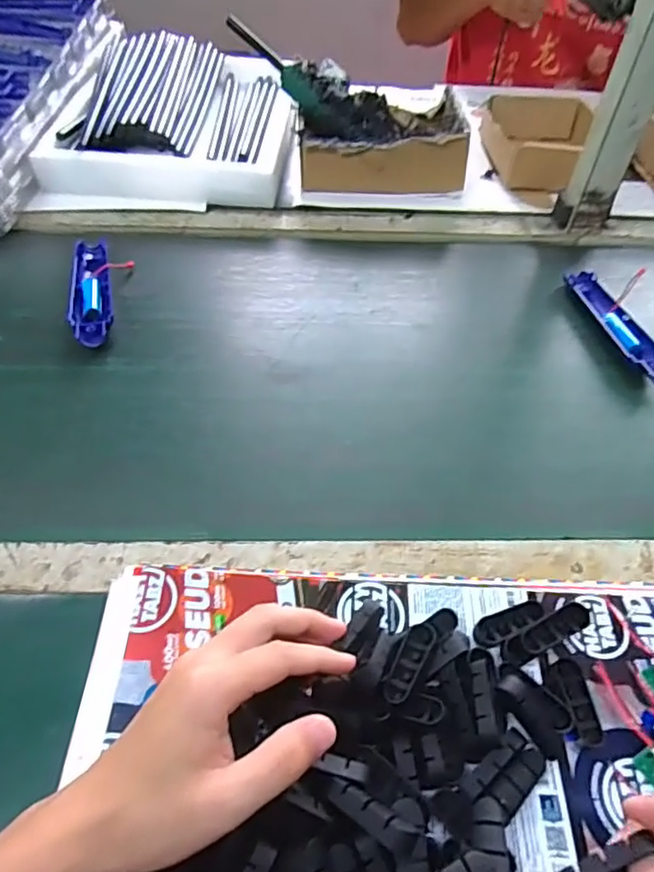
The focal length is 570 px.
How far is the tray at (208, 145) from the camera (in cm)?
78.6
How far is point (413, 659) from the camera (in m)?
0.323
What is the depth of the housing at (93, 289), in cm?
58.1
